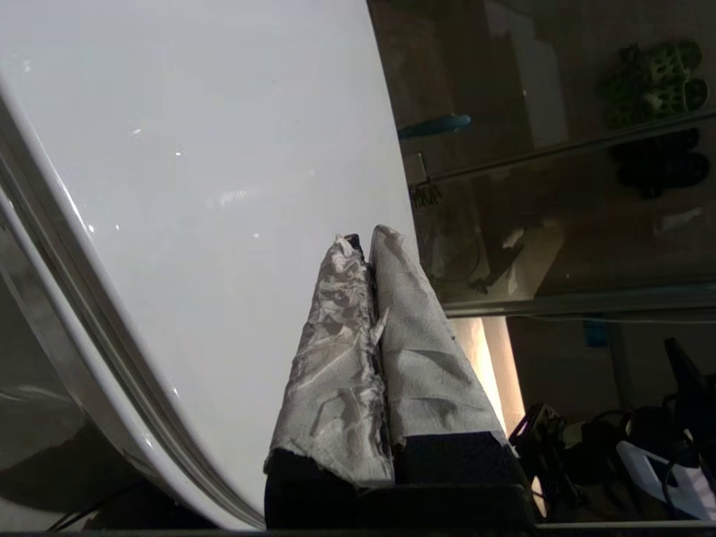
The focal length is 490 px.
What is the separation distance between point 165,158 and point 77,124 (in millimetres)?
58

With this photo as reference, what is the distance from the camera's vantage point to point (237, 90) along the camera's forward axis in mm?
379

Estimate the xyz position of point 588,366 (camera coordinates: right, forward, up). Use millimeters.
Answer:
(590, 1278, -253)

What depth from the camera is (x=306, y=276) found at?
41.7 cm

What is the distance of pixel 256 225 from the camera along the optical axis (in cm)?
37.5

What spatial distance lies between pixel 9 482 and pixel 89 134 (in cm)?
54.5

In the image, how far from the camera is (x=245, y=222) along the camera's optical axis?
366 mm

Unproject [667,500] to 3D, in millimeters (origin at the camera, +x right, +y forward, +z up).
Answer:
(393, 637, -297)

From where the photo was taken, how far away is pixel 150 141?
1.006 ft

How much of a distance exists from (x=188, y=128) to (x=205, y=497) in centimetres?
26.4

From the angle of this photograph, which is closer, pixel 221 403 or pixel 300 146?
pixel 221 403

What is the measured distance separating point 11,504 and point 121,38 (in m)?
0.60

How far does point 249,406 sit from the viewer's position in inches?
13.56

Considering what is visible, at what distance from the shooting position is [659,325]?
1.18 metres

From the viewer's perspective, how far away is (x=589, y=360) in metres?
1.27

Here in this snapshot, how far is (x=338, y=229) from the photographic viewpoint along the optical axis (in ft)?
1.52

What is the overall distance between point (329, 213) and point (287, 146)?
0.245 ft

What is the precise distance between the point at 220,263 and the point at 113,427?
0.13 metres

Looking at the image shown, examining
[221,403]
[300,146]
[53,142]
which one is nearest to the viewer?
[53,142]

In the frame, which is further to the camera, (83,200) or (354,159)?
(354,159)

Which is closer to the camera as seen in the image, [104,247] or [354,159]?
[104,247]

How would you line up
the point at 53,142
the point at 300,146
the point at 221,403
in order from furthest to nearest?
the point at 300,146 > the point at 221,403 > the point at 53,142

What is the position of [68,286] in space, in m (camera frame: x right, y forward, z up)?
(-0.167, 0.266, -0.011)
